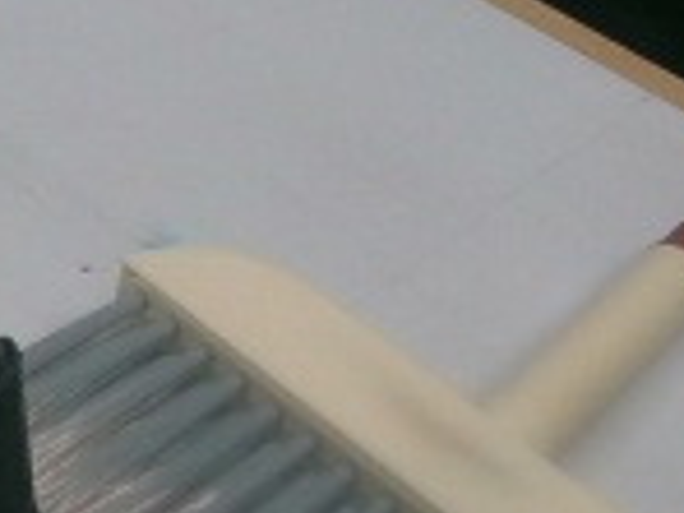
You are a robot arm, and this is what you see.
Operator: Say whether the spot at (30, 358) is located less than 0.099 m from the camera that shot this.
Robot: No
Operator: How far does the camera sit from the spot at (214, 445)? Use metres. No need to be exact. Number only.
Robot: 0.18
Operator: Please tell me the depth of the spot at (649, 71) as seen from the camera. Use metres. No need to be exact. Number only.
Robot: 0.53
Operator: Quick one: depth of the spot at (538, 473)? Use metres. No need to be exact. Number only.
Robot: 0.19
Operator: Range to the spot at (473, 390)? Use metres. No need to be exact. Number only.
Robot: 0.25
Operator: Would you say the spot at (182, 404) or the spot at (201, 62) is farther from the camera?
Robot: spot at (201, 62)
